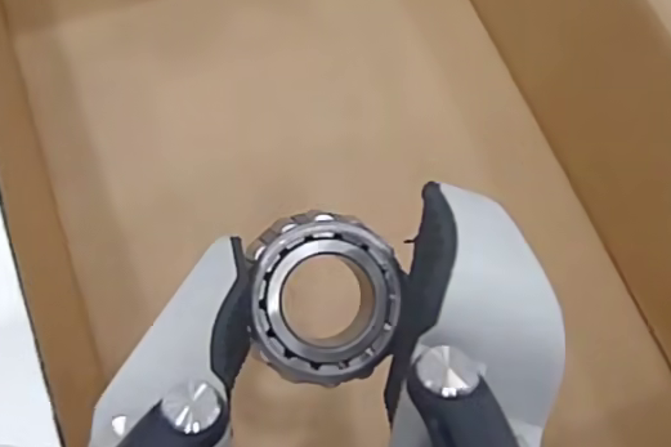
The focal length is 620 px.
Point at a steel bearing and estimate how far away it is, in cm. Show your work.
Position in the image: (326, 361)
Endpoints: (326, 213), (326, 384)
Size in the image = 384 - 213 = 171 px
Real size: about 3.4 cm
Distance = focal length * real size / size in the image = 620 * 3.4 / 171 = 12.3 cm
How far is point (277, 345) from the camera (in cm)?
12.2
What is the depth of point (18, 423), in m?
0.216
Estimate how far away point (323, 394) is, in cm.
21.6
